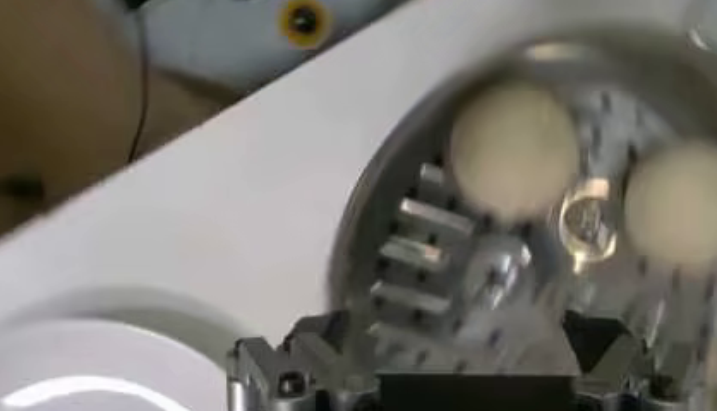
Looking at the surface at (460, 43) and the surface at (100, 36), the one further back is the surface at (100, 36).
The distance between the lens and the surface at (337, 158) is 0.48 m.
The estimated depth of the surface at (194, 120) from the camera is 1.27 m.
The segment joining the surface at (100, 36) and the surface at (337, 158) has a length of 0.99 m.
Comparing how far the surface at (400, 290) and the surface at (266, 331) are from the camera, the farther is the surface at (266, 331).
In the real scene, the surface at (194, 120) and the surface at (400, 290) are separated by 1.03 m, point to point.
